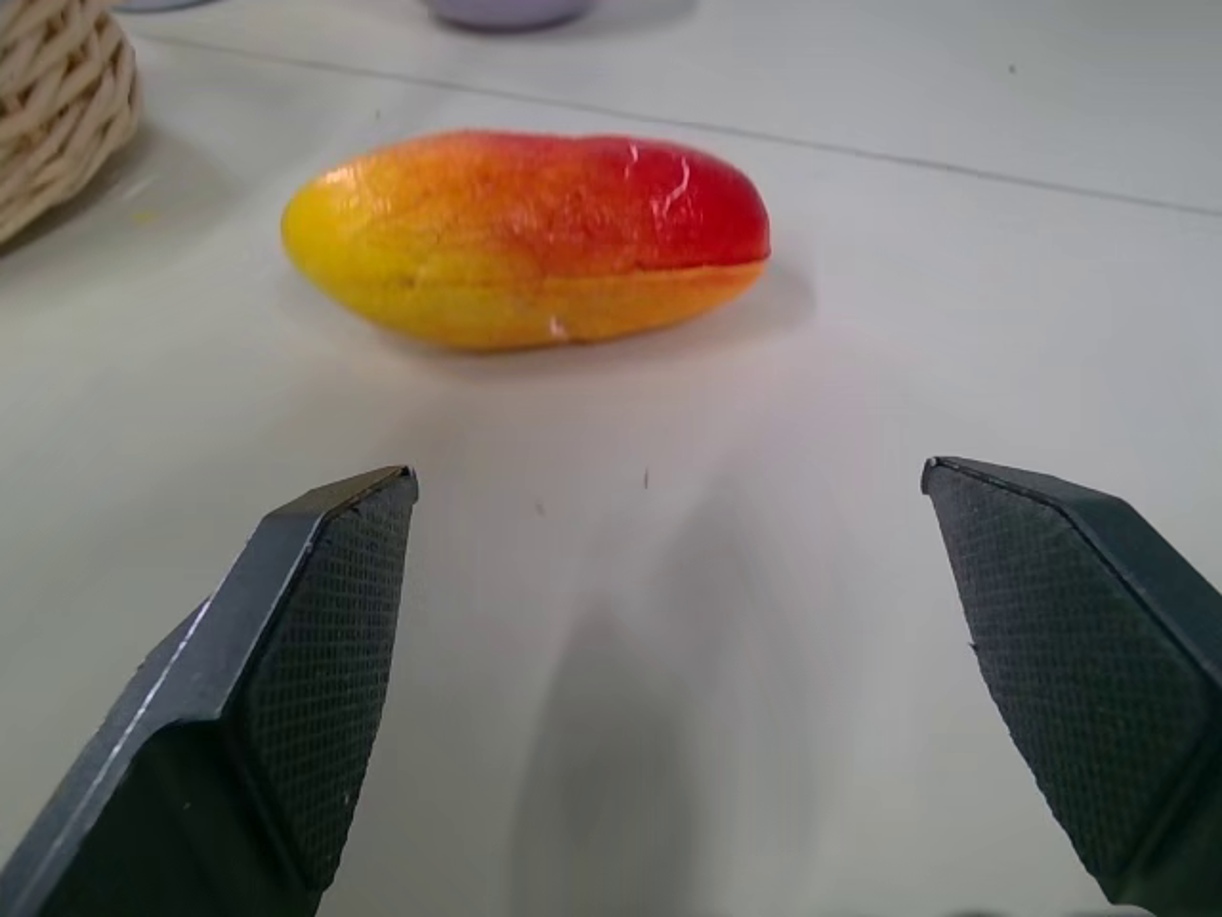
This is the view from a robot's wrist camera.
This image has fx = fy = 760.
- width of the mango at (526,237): 5 cm
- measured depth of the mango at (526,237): 17 cm
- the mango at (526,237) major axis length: 12 cm
